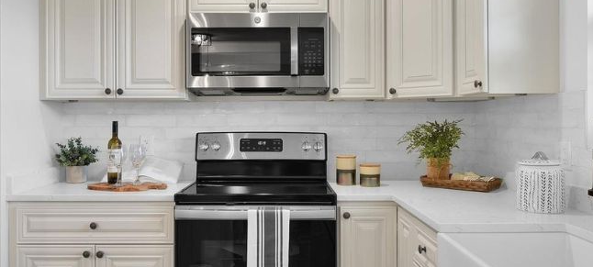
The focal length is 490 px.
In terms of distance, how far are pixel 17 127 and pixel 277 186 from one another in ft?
4.53

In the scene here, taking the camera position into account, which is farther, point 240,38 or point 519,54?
point 240,38

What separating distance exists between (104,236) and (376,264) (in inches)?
52.4

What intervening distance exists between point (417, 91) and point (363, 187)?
1.89 feet

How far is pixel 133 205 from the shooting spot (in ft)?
7.84

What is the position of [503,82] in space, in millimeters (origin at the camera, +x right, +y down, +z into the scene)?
(879, -221, 2142)

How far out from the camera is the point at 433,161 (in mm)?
2732

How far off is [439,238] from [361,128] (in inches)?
62.1

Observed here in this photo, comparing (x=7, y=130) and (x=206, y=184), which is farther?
(x=206, y=184)

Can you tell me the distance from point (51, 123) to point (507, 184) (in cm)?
255

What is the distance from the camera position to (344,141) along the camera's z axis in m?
3.05

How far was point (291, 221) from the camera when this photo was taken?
2389mm

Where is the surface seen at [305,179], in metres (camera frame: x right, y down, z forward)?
(0.05, 0.27, 2.93)

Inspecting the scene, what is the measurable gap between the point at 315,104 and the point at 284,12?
0.63 metres

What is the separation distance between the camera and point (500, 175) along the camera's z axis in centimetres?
272

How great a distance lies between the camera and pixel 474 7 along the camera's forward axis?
221 centimetres

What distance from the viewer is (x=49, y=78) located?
8.59 feet

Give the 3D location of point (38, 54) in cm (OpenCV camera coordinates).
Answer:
(-142, -43, 260)

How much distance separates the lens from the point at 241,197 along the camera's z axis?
2.39 m

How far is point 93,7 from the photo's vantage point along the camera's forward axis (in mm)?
2619

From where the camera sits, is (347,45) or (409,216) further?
(347,45)
